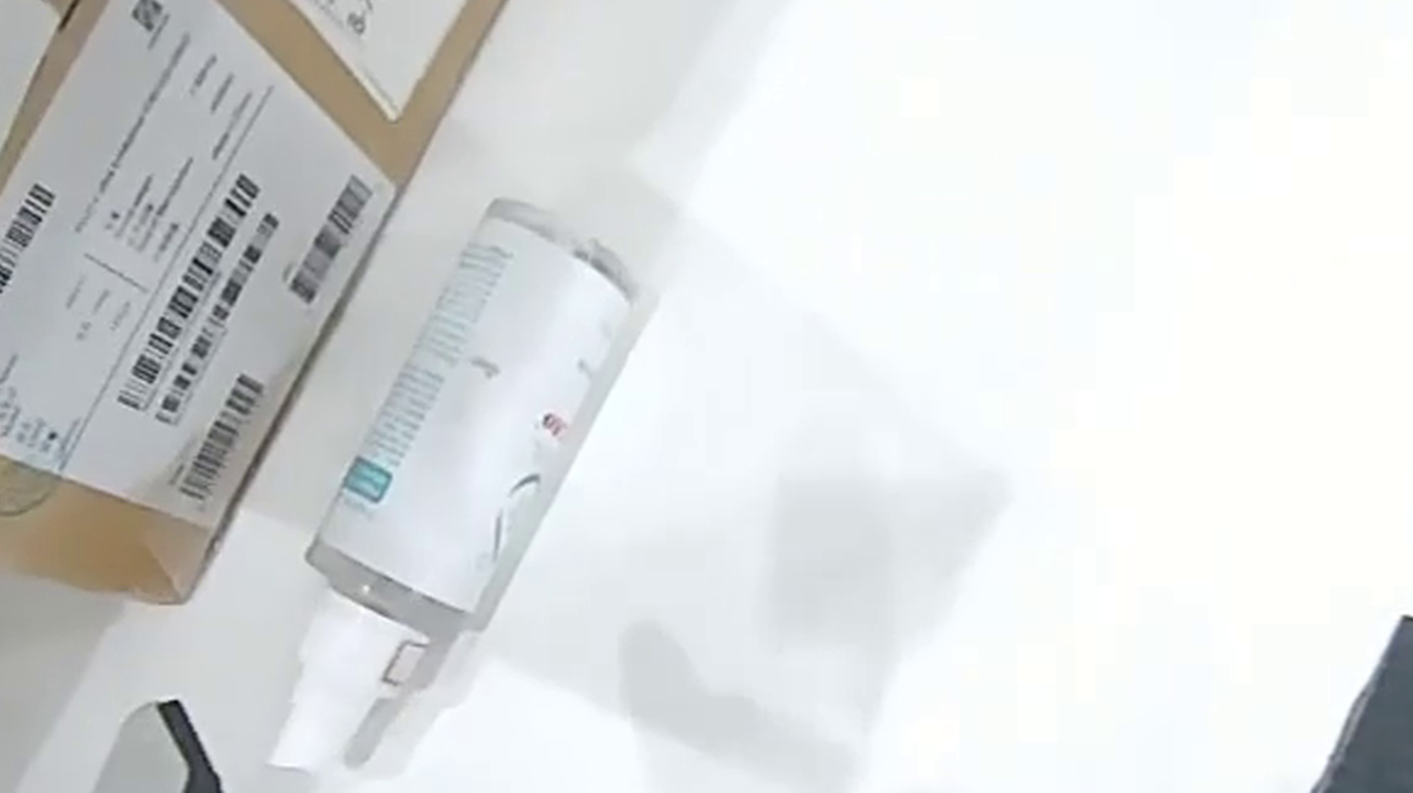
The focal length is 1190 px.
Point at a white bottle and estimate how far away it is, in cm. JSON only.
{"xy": [467, 420], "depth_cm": 26.7}
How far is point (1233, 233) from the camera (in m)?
0.28
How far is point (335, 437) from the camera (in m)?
0.31
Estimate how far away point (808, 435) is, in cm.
28.9
